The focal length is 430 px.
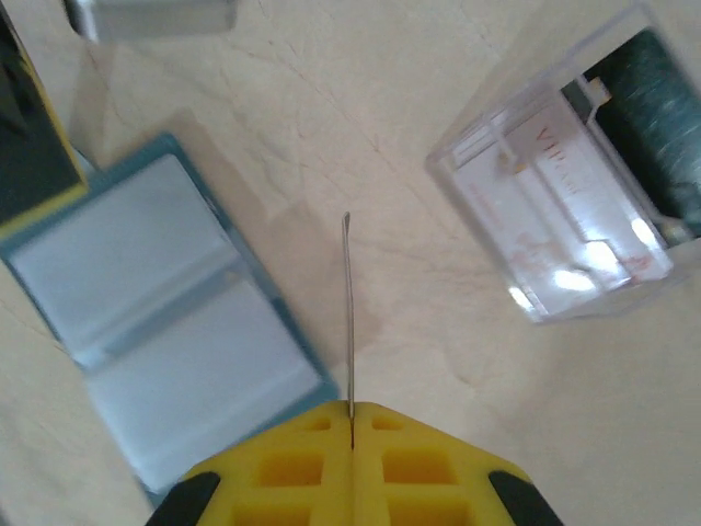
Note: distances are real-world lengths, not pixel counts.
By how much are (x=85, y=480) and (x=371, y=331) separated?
16.3 centimetres

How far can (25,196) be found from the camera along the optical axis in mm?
137

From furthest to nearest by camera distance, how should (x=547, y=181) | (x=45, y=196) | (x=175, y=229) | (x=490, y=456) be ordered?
(x=175, y=229) → (x=547, y=181) → (x=45, y=196) → (x=490, y=456)

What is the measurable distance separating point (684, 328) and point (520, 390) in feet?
0.304

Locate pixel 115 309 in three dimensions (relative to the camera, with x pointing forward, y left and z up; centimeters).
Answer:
(20.5, 11.0, -2.2)

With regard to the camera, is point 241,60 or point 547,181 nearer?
point 547,181

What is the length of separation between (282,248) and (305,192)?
0.100ft

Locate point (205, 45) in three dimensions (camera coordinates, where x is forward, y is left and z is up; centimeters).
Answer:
(21.6, 7.1, 11.1)

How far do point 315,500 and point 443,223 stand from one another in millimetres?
179

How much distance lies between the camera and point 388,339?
21.9 centimetres

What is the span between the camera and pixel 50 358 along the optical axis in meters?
0.214

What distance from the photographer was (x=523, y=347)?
0.221 meters

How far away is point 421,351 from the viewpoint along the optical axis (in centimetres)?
22.0

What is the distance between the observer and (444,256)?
22.0 centimetres

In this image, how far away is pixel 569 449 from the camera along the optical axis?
22.2 cm

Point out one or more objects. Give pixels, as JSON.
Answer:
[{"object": "clear plastic box", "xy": [561, 181]}]

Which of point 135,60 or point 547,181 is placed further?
point 135,60

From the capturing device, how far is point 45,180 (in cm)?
13.6
